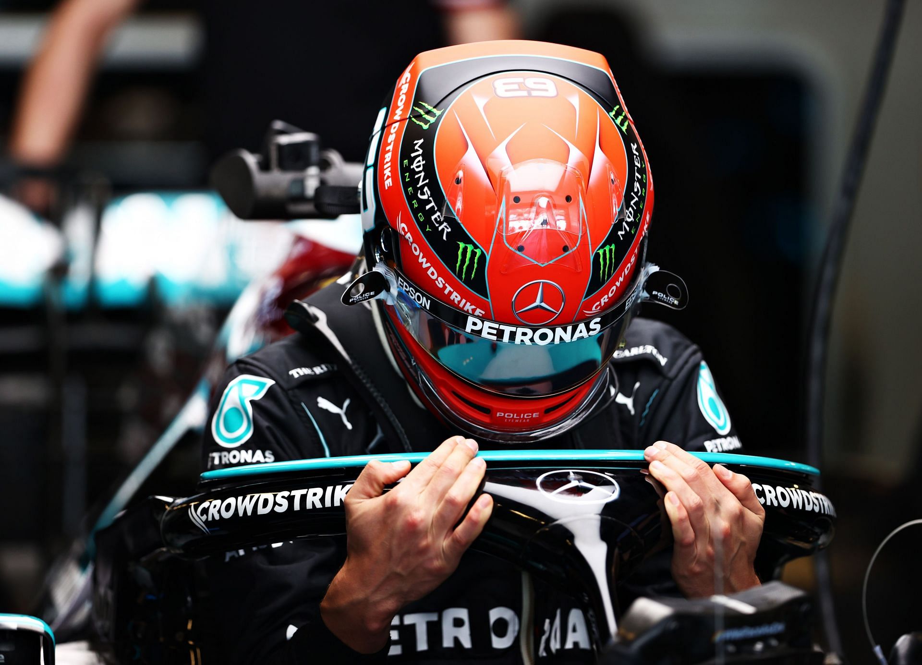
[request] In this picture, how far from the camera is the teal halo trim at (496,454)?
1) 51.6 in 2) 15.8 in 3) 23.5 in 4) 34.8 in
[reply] 1
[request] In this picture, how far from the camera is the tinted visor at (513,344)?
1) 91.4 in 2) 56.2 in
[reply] 2
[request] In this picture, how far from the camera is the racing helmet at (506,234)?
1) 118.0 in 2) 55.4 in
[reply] 2
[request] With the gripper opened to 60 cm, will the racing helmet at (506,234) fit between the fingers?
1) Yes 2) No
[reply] 1
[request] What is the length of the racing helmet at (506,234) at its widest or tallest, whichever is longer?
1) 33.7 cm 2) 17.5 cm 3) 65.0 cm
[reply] 1
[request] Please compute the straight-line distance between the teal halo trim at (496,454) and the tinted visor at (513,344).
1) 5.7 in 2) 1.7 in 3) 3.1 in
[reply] 1
